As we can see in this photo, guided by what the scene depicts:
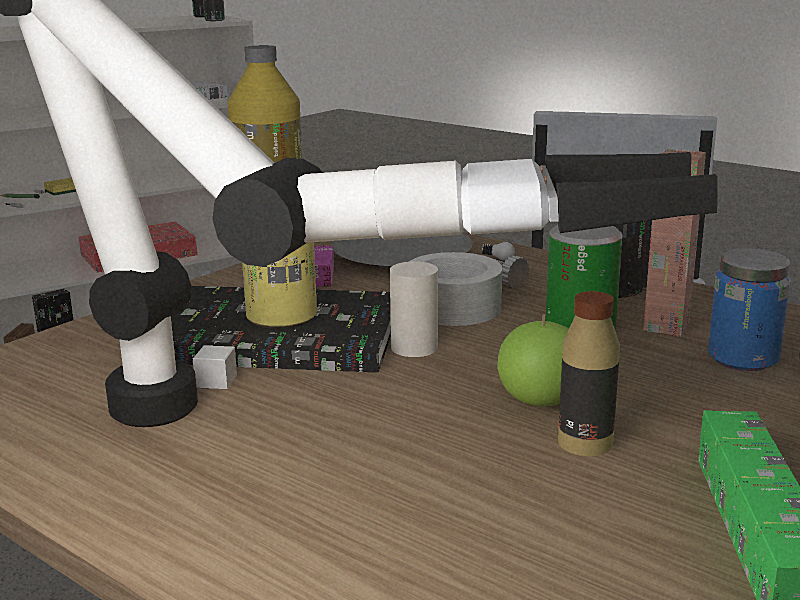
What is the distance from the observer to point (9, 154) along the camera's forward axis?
2626 millimetres

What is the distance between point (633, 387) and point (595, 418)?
0.144m

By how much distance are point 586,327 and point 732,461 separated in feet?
0.486

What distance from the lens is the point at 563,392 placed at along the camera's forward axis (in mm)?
806

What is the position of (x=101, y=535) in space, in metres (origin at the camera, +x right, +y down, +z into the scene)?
(-0.214, 0.169, 0.713)

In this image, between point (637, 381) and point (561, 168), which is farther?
point (637, 381)

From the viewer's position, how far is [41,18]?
0.761 metres

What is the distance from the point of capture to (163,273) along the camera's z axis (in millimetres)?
849

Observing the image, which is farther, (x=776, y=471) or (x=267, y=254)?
(x=776, y=471)

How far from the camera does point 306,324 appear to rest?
3.364 feet

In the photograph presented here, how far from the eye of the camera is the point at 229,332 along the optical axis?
1008mm

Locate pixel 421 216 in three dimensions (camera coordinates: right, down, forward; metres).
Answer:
(0.014, -0.054, 0.647)

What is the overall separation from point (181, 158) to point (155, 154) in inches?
87.59

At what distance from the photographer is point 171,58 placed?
2770mm

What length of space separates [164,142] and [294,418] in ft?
0.942

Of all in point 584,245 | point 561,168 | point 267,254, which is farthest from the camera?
point 584,245

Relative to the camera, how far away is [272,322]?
1.009m
